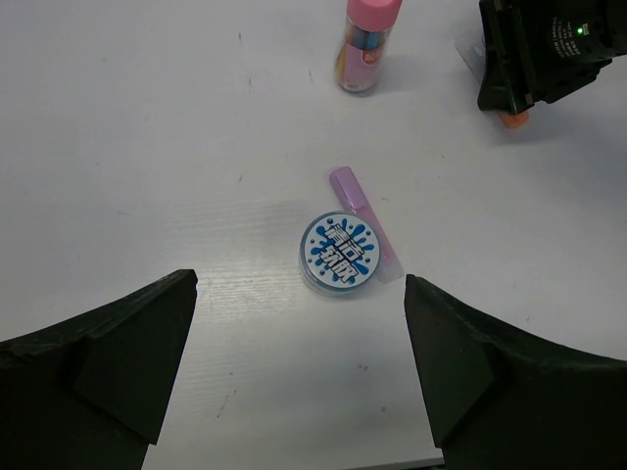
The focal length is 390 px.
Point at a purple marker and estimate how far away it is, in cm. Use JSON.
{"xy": [347, 188], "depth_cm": 36.5}
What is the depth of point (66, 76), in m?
0.391
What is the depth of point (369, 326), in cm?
35.5
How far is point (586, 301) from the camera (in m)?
0.369
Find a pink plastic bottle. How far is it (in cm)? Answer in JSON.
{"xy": [370, 20], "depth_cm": 30.2}
